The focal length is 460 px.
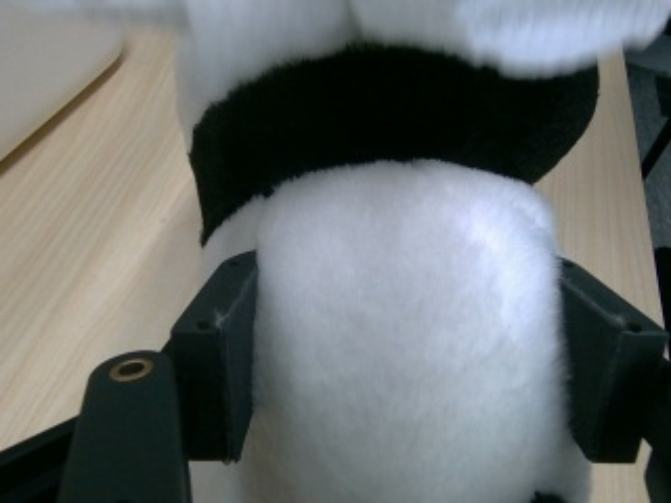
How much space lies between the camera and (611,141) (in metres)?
0.276

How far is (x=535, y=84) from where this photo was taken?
0.109 metres

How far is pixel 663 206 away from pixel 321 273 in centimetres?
126.0

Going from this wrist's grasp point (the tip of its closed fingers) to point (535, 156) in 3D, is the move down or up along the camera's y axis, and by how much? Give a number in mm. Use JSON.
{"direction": "up", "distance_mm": 33}

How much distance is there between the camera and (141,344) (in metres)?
0.212

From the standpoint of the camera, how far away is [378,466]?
2.54 inches

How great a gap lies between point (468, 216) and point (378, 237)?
0.052ft

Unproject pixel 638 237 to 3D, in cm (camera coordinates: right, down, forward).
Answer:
(16.5, -0.7, 23.9)

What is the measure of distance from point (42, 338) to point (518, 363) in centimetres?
22.0

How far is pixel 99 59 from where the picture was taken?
294mm

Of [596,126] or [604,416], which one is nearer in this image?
[604,416]

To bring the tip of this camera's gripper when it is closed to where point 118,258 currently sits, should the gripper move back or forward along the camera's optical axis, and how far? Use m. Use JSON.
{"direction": "forward", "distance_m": 0.123}

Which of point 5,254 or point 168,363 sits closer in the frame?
point 168,363

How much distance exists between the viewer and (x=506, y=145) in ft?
0.388

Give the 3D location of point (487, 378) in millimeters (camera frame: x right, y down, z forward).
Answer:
(23, 19, 66)

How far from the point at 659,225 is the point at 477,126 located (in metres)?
1.156

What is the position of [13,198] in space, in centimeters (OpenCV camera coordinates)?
(-17.7, -2.9, 25.7)

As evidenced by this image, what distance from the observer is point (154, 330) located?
215 millimetres

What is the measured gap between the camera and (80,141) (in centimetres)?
27.9

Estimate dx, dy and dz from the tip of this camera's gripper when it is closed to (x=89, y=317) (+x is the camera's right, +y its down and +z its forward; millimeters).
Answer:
(-131, 24, 107)

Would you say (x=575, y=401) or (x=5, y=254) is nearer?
(x=575, y=401)

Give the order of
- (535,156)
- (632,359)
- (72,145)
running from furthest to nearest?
(72,145) > (535,156) > (632,359)

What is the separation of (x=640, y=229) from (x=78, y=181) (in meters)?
0.315

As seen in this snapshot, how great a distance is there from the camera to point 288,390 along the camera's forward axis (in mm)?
71

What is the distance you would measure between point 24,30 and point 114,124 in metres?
0.063

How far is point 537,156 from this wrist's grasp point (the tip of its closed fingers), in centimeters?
5.3

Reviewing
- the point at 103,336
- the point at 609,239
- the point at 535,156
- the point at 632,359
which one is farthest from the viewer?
the point at 609,239
